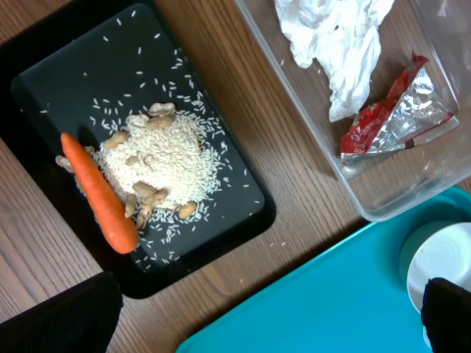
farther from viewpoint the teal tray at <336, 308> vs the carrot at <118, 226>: teal tray
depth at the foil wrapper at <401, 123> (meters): 0.312
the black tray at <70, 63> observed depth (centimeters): 31.5
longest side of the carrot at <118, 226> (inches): 5.1
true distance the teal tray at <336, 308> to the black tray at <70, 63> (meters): 0.399
